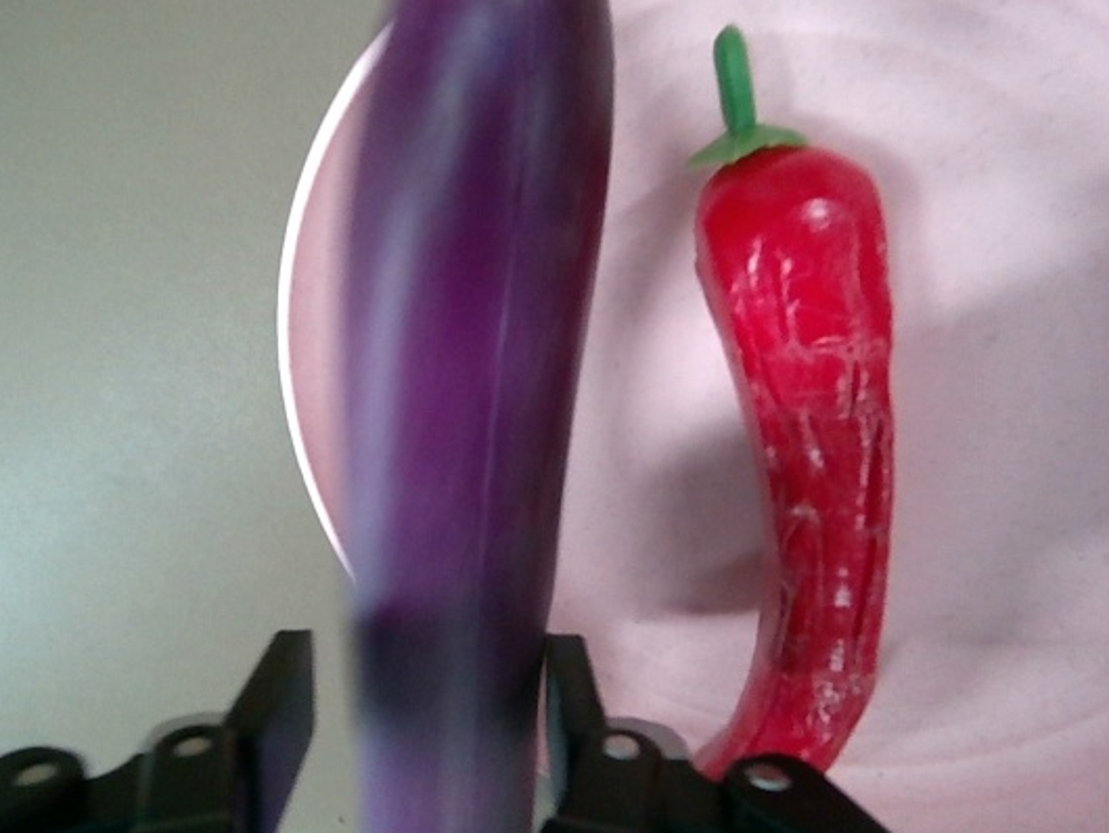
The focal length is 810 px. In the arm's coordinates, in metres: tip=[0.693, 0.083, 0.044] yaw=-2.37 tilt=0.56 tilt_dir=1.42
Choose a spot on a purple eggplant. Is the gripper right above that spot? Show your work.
Purple eggplant: pixel (482, 166)
Spot straight below the gripper: (426, 675)
Error right in the picture ≈ 0.016 m
Error up in the picture ≈ 0.104 m
Picture right, in the arm's axes = (cos(yaw), sin(yaw)) = (cos(-2.37), sin(-2.37)) = (-0.717, -0.697)
Picture up, in the arm's axes = (-sin(yaw), cos(yaw)) = (0.697, -0.717)
Move = error right * picture right + error up * picture up = 0.016 * (-0.717, -0.697) + 0.104 * (0.697, -0.717) = (0.061, -0.086) m
New position = tip + move = (0.693, 0.083) + (0.061, -0.086) = (0.754, -0.003) m
Length of the move = sqrt(0.061^2 + (-0.086)^2) = 0.105 m
Lined up (within 0.02 m)? 0.105 >= 0.02, so no
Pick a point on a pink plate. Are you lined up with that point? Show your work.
Pink plate: pixel (938, 9)
Spot straight below the gripper: (426, 675)
Error right in the picture ≈ 0.070 m
Error up in the picture ≈ 0.123 m
Picture right, in the arm's axes = (cos(yaw), sin(yaw)) = (cos(-2.37), sin(-2.37)) = (-0.717, -0.697)
Picture up, in the arm's axes = (-sin(yaw), cos(yaw)) = (0.697, -0.717)
Move = error right * picture right + error up * picture up = 0.070 * (-0.717, -0.697) + 0.123 * (0.697, -0.717) = (0.036, -0.137) m
New position = tip + move = (0.693, 0.083) + (0.036, -0.137) = (0.729, -0.054) m
Length of the move = sqrt(0.036^2 + (-0.137)^2) = 0.142 m
Lined up (within 0.02 m)? 0.142 >= 0.02, so no
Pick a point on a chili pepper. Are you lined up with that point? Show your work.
Chili pepper: pixel (789, 229)
Spot straight below the gripper: (426, 675)
Error right in the picture ≈ 0.056 m
Error up in the picture ≈ 0.093 m
Picture right, in the arm's axes = (cos(yaw), sin(yaw)) = (cos(-2.37), sin(-2.37)) = (-0.717, -0.697)
Picture up, in the arm's axes = (-sin(yaw), cos(yaw)) = (0.697, -0.717)
Move = error right * picture right + error up * picture up = 0.056 * (-0.717, -0.697) + 0.093 * (0.697, -0.717) = (0.025, -0.106) m
New position = tip + move = (0.693, 0.083) + (0.025, -0.106) = (0.718, -0.023) m
Length of the move = sqrt(0.025^2 + (-0.106)^2) = 0.109 m
Lined up (within 0.02 m)? 0.109 >= 0.02, so no
